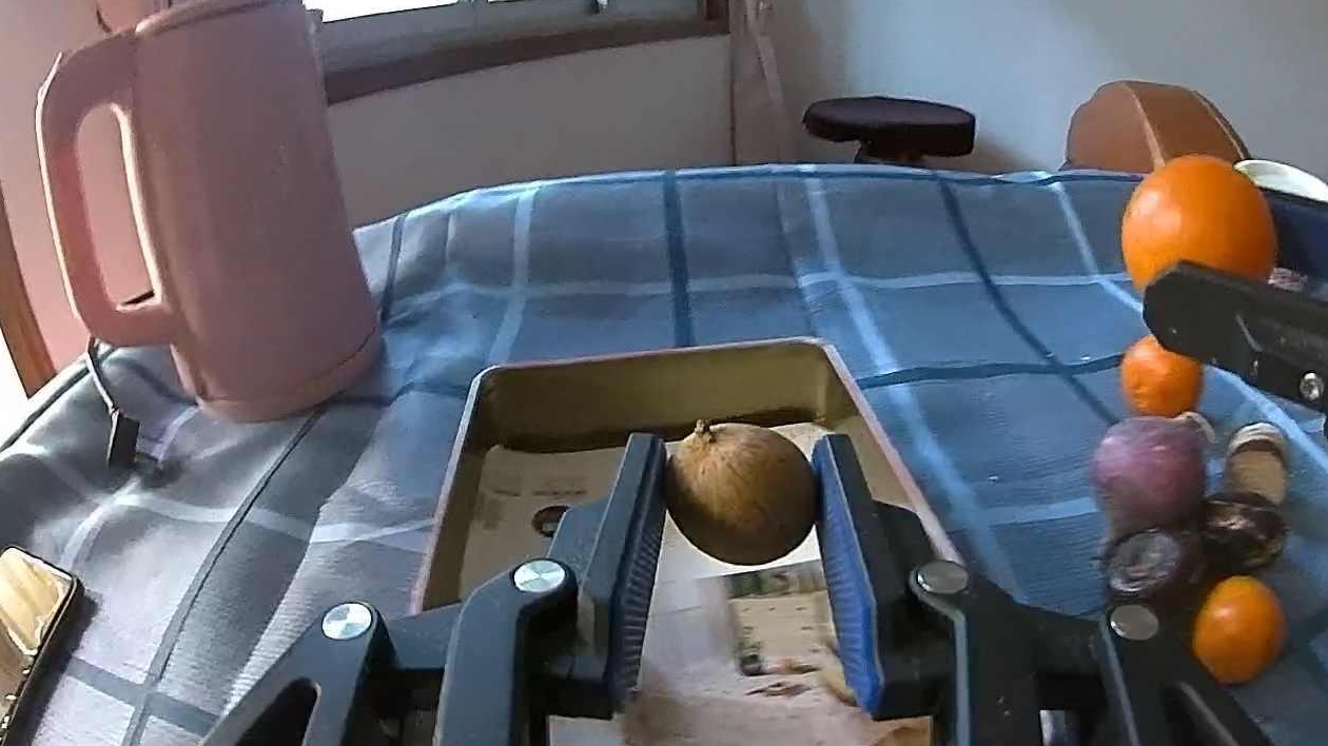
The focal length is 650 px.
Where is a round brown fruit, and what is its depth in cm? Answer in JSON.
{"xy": [740, 493], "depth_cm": 10.4}
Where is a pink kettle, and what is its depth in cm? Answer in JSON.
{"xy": [211, 203], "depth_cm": 24.9}
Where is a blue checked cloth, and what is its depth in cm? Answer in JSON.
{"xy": [748, 256], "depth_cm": 42.8}
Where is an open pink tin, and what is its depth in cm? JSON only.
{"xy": [664, 383], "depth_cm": 27.6}
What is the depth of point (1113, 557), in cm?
19.1
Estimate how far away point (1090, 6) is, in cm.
205.7
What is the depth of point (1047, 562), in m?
0.21
